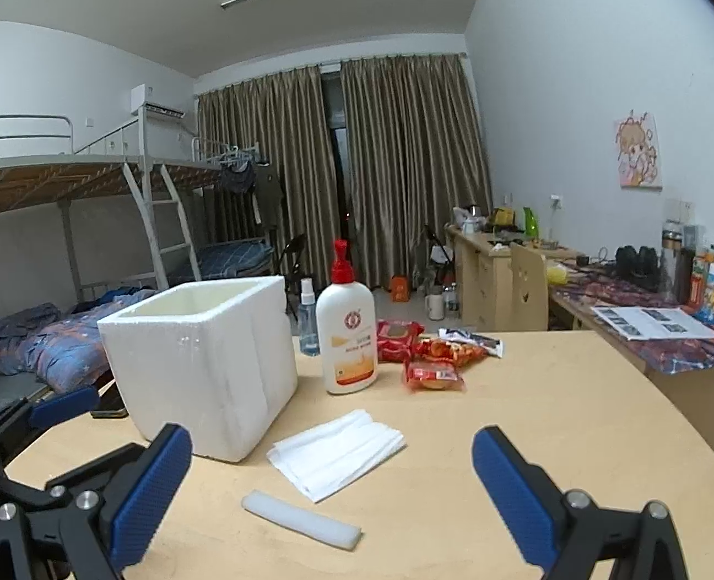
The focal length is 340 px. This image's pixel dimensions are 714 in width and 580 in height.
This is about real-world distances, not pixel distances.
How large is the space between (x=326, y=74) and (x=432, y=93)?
1239 millimetres

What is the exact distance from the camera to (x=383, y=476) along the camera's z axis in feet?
0.930

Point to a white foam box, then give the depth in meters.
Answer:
[204,363], 0.271 meters

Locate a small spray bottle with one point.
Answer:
[309,316]

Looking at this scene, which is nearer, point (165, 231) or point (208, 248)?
point (165, 231)

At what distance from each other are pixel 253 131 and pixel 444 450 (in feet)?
13.430

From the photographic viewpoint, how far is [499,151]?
2.890 metres

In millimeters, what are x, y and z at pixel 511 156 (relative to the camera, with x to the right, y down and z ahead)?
(1354, -1197, 2579)

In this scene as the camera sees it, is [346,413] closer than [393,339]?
Yes

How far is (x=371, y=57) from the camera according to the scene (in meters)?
3.233

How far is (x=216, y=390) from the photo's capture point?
27.8 centimetres

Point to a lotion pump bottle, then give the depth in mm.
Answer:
(347, 330), 414 mm

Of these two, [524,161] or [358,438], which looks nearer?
[358,438]

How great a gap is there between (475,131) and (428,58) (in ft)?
3.402

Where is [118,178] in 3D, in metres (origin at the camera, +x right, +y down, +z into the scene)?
(-1.665, -0.859, 1.879)

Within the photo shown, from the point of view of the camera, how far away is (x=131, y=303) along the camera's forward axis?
1.458 metres

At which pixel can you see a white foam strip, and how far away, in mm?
(301, 520), 223 mm

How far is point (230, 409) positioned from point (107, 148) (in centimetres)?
323.6

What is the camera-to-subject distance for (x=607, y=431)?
0.947 feet

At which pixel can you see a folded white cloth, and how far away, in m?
[339,454], 0.310 m

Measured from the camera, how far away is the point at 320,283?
3.954 m

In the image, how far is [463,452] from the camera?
0.304 meters
